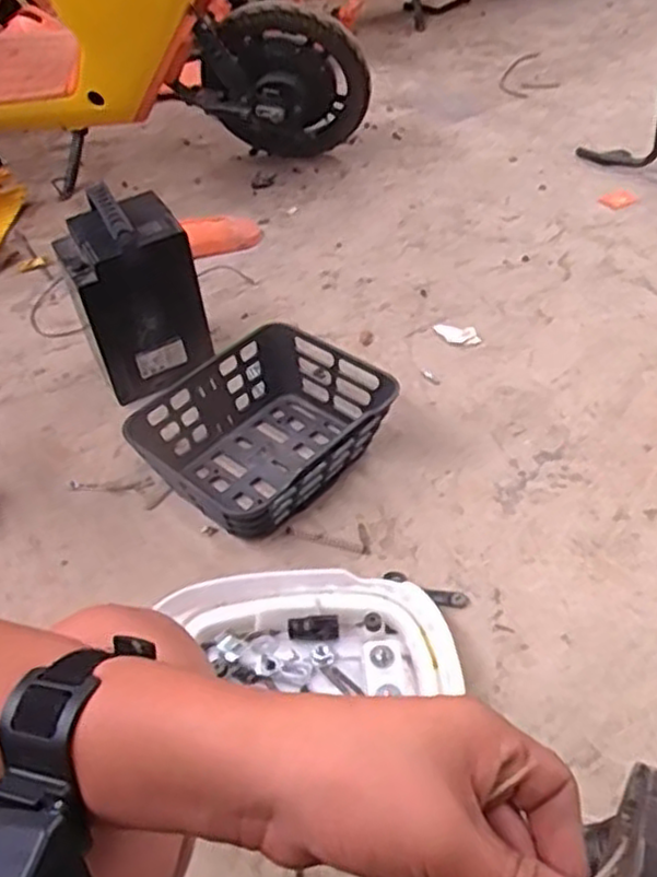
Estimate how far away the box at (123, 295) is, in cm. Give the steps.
Opposite edges: (90, 186), (170, 386)
Actual size ~ 33.4 cm
Apparent size = sqrt((170 - 90)**2 + (386 - 186)**2) = 215 px
Focal length ~ 760 px
Distance from the camera = focal length * actual size / apparent size = 760 * 33.4 / 215 = 118.1 cm
